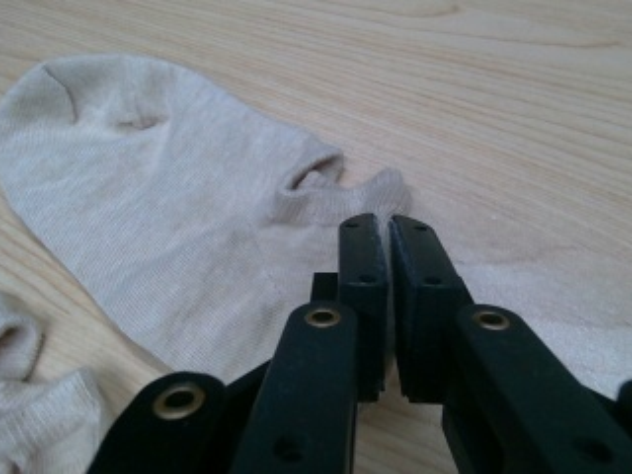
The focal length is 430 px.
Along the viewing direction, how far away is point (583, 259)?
4.7 inches
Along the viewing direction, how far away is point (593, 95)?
5.8 inches
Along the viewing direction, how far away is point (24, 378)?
5.0 inches
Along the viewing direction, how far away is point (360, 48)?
6.9 inches
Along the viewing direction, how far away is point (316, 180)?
5.1 inches
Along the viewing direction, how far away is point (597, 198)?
5.0 inches
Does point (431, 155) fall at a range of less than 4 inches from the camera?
no
